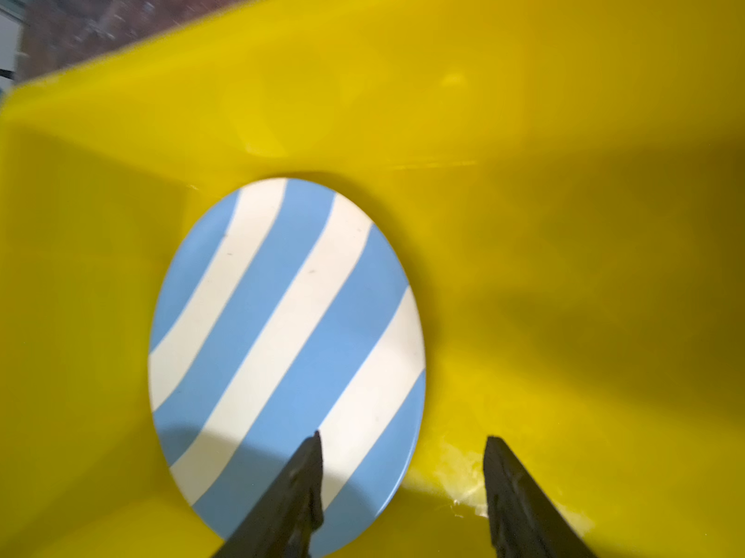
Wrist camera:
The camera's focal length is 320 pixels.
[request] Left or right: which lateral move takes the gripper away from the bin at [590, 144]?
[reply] left
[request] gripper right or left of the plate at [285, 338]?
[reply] right
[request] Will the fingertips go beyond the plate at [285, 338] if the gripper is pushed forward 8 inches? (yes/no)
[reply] yes
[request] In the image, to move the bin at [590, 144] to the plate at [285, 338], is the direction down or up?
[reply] down
